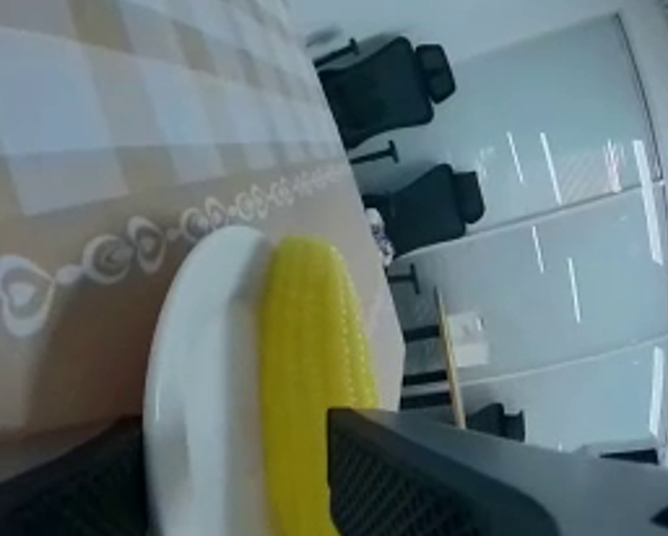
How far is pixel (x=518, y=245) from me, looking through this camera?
~236 cm.
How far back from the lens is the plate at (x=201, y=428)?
~10 cm.
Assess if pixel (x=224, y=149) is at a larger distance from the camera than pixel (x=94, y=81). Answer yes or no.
Yes.
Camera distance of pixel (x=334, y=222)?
~35 cm.
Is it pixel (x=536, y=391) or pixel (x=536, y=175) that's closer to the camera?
Pixel (x=536, y=175).
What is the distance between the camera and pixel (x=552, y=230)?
~231 cm.
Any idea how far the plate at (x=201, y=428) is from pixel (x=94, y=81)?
~11 cm.
